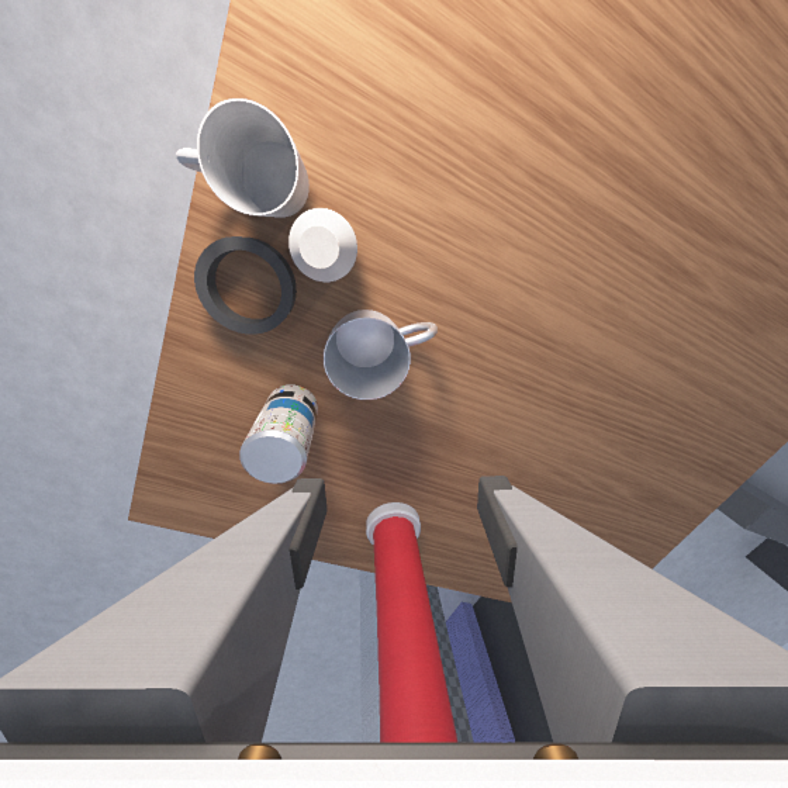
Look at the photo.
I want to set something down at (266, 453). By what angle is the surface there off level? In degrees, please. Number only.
0
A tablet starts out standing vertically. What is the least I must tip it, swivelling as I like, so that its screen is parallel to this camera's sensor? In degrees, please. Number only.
64
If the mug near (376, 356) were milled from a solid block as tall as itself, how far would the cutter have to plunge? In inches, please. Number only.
3.1
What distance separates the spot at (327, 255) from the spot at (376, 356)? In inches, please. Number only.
7.0
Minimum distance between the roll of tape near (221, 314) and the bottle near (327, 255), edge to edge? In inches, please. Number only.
0.9
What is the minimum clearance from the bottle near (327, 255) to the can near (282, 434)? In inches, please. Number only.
5.7
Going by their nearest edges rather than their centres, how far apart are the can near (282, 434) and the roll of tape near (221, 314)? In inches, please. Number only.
2.9
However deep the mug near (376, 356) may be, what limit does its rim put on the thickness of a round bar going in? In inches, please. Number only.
3.5
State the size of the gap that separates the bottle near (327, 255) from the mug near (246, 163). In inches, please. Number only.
0.5
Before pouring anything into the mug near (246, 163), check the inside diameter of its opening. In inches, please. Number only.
2.8
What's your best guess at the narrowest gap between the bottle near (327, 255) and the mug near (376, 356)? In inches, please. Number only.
1.6
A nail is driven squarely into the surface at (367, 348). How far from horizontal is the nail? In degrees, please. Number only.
90
